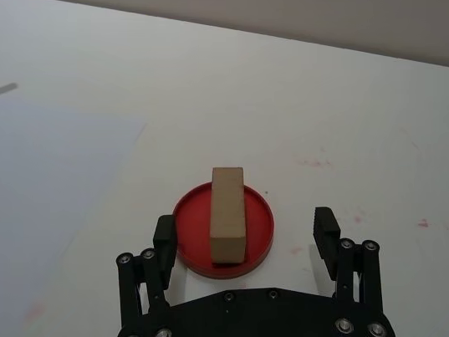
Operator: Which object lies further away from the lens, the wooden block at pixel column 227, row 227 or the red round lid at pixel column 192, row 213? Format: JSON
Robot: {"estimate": "red round lid"}
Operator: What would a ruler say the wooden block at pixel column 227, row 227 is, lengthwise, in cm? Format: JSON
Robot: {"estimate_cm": 5.2}
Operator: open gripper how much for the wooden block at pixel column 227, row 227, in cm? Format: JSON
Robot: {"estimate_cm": 1.7}
